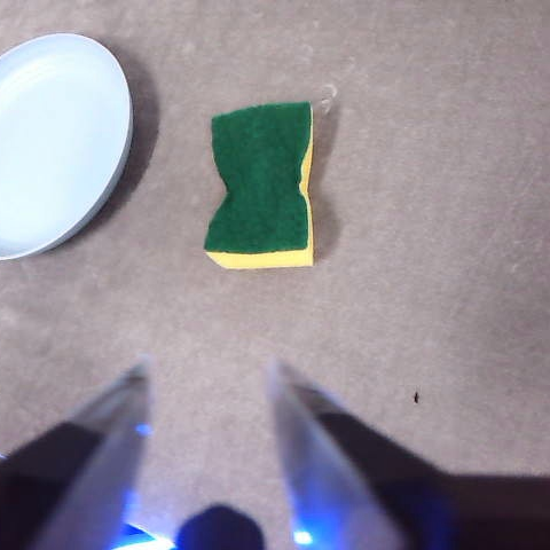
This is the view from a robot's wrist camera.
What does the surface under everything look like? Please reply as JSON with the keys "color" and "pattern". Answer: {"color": "greyish brown", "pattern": "mostly plain with faint mottling"}
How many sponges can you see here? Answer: There is one sponge.
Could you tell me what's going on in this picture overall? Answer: A camera looks down past two blurry gripper jaws at a greyish-brown surface. A green and yellow sponge with a pinched-in middle lies near the top center, and a pale round dish is partly cut off at the left edge. Bright blue light glows around the gripper at the bottom.
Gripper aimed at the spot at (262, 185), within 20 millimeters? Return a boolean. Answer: false
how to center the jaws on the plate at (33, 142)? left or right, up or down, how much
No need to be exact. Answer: 151 millimeters left, 16 millimeters up
